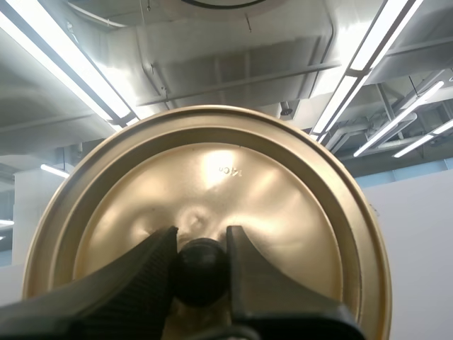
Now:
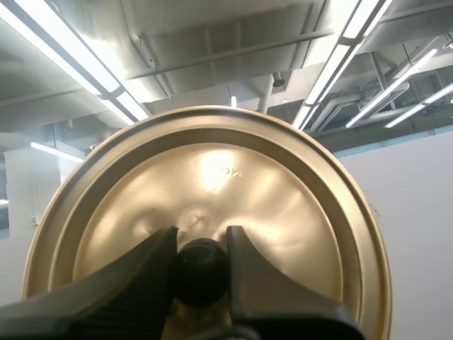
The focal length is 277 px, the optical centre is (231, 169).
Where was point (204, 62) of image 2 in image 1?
[214, 91]
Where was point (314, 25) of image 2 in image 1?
[322, 57]
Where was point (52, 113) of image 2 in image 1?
[64, 137]
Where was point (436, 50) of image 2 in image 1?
[443, 83]
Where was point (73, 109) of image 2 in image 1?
[84, 133]
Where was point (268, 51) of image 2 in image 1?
[276, 81]
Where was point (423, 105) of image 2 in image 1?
[432, 136]
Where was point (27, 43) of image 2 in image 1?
[45, 71]
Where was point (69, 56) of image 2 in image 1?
[83, 83]
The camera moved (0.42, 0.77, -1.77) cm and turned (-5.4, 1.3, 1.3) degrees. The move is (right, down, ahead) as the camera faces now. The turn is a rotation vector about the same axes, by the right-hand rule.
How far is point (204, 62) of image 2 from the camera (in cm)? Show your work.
In image 1: (214, 91)
Lens distortion: small
Corrected for the turn = (214, 91) rotated by (5.4, -1.3, -1.3) degrees = (205, 62)
Shift in x = 205 - 204 = 1 px, too small to triangulate
Depth by eye: about 217.7 cm
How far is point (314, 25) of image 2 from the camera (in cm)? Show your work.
In image 1: (322, 57)
Lens distortion: small
Corrected for the turn = (322, 57) rotated by (5.4, -1.3, -1.3) degrees = (316, 24)
Shift in x = 316 - 314 = 2 px, too small to triangulate
Depth by eye: about 203.7 cm
